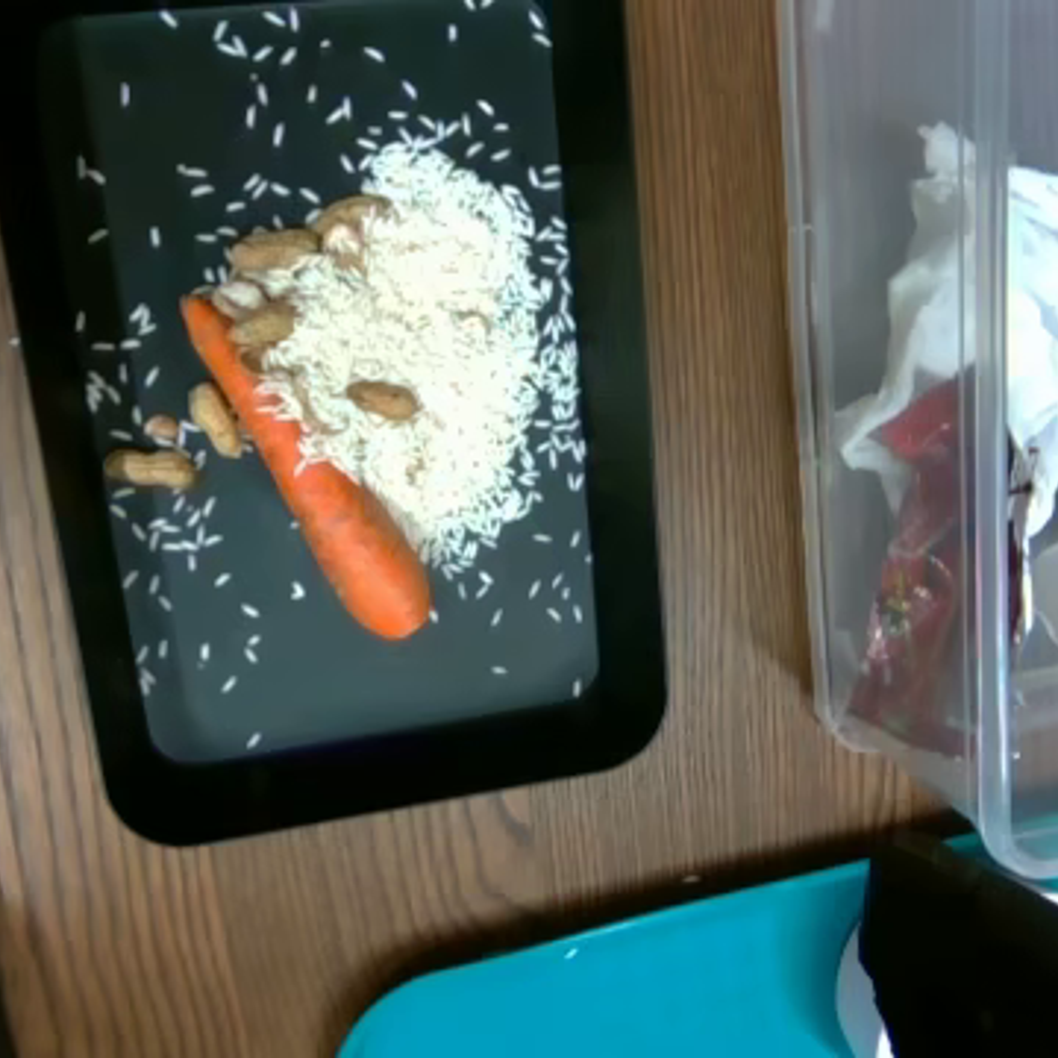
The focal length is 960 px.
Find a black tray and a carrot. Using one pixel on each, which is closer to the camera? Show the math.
Black tray: at (357, 724), depth ~ 34.5 cm
Carrot: at (368, 562), depth ~ 31.1 cm
Comparison: 31.1 < 34.5
Closer to the camera: carrot
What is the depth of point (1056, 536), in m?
0.347
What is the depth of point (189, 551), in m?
0.322
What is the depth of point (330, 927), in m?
0.360
